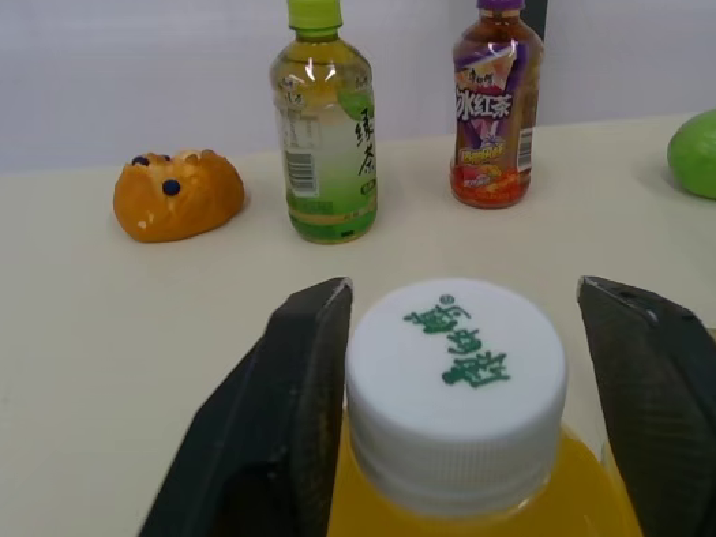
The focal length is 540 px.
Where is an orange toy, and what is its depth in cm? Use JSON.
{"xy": [169, 198], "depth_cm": 35.8}
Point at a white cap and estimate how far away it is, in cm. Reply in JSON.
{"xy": [457, 364], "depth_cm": 6.9}
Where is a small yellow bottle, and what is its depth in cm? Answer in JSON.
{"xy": [464, 474], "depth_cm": 6.4}
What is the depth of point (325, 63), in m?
0.307
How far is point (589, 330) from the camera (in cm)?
9.7
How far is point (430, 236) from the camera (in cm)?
37.1
